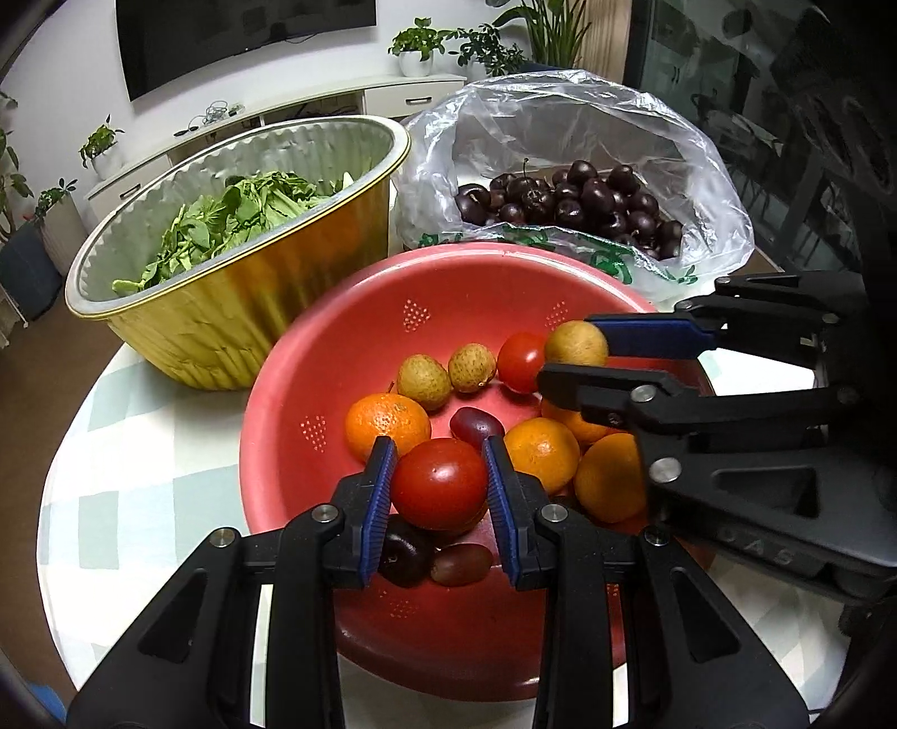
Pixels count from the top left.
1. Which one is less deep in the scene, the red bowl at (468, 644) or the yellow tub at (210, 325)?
the red bowl
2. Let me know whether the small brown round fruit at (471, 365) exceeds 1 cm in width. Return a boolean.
true
